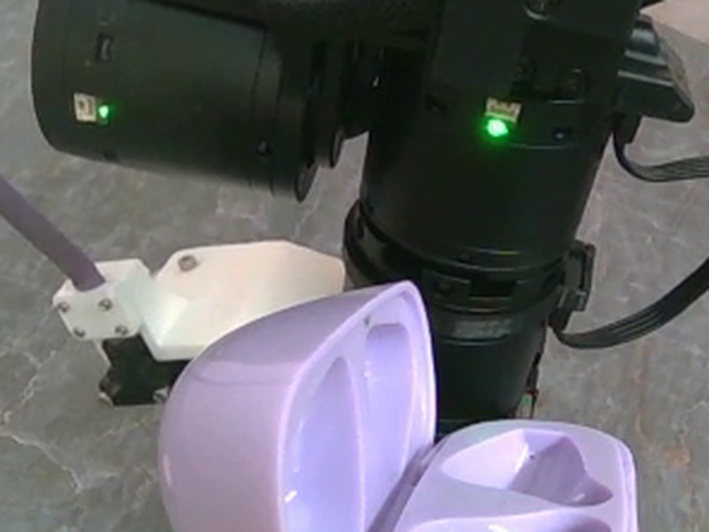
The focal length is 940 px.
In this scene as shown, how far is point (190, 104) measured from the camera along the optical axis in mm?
207

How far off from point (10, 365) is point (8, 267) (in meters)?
0.055

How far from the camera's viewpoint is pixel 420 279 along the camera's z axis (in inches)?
9.04

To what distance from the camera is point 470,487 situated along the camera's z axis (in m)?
0.083

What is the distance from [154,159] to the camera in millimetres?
219

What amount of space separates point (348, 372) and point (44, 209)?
400mm

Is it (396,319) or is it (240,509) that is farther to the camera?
(396,319)

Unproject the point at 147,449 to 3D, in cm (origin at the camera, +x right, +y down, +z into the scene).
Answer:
(-7.6, 6.8, 36.5)

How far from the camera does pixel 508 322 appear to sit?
9.11 inches

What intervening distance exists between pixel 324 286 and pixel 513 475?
0.195 meters

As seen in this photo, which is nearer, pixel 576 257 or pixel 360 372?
pixel 360 372

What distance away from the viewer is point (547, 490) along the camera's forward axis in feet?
0.298

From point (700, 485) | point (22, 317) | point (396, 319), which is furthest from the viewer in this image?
point (22, 317)

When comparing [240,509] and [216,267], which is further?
[216,267]

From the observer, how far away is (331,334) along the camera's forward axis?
7.6cm

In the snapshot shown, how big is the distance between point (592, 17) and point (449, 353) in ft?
0.334

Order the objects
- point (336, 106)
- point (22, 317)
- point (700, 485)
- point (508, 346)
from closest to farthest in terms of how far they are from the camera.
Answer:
1. point (336, 106)
2. point (508, 346)
3. point (700, 485)
4. point (22, 317)

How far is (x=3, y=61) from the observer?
53.4cm

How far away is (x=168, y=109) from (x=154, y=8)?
21 mm

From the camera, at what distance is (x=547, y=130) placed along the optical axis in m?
0.195

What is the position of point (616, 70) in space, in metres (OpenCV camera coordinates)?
(0.050, -0.037, 0.173)

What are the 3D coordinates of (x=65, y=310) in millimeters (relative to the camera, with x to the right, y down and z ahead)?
(-77, 12, 267)

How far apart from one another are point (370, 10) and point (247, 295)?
0.119 metres
